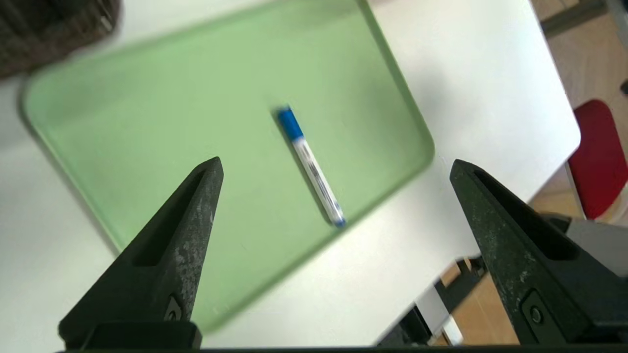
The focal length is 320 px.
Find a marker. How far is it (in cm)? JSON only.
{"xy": [310, 166], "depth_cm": 34.6}
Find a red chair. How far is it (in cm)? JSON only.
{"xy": [601, 157], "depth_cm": 126.1}
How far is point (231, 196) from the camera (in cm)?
32.0
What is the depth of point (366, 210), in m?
0.39
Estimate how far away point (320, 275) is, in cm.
35.6
